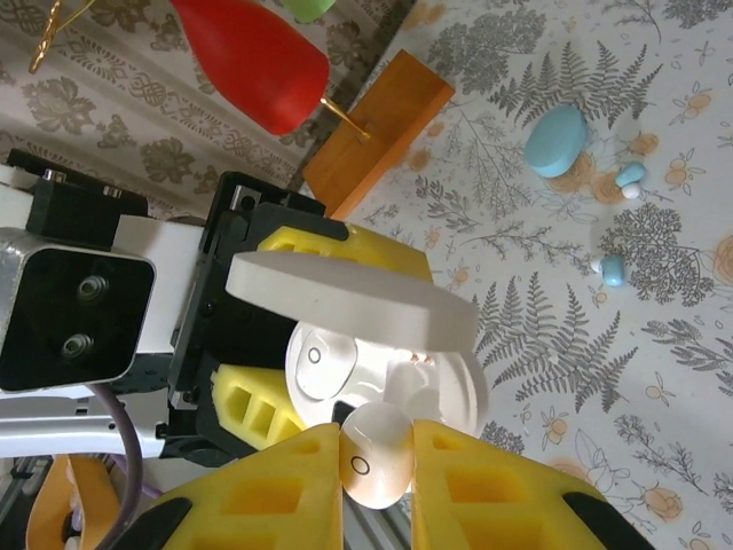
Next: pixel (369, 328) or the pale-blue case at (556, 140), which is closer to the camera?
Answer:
pixel (369, 328)
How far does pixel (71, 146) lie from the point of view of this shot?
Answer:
around 553 mm
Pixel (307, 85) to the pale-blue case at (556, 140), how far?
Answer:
around 209 mm
